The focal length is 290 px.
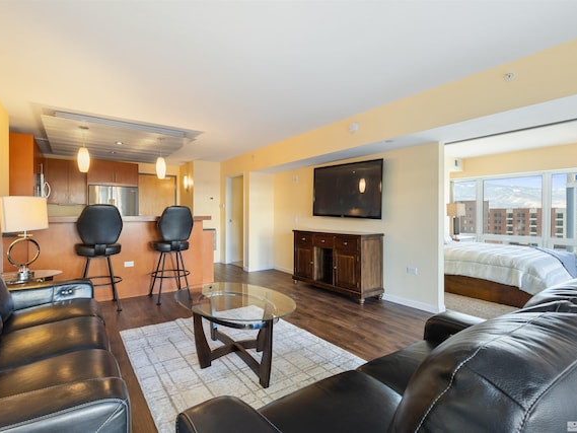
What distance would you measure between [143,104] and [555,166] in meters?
7.09

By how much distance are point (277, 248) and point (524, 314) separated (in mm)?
5644

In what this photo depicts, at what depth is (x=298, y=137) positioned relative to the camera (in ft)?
15.7

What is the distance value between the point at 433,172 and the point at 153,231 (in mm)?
3972

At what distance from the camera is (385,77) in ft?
9.10

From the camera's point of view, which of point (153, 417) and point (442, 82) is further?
point (442, 82)

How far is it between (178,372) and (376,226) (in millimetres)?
3196

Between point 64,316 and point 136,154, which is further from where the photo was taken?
point 136,154

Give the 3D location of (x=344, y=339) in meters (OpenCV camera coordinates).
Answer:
(0.53, 1.17, 2.77)

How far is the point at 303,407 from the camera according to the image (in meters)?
1.08

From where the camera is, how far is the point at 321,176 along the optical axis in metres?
4.99

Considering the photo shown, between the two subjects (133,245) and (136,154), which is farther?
(136,154)

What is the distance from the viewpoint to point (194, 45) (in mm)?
2217

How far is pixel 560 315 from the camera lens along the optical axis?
0.69 m

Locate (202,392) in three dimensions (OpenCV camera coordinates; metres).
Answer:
(-0.57, 1.17, 1.91)

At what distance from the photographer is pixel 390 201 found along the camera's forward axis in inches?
162

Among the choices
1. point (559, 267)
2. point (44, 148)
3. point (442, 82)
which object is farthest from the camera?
point (44, 148)

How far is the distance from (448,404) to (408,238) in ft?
12.0

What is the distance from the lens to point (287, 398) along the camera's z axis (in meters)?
1.16

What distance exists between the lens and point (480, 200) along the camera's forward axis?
675 centimetres

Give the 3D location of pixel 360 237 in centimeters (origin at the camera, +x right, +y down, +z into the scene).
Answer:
(97, 29, 396)

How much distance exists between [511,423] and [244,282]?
4.78 metres

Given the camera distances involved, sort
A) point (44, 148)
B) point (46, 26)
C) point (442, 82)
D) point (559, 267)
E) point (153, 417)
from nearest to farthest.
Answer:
point (153, 417) < point (46, 26) < point (442, 82) < point (559, 267) < point (44, 148)
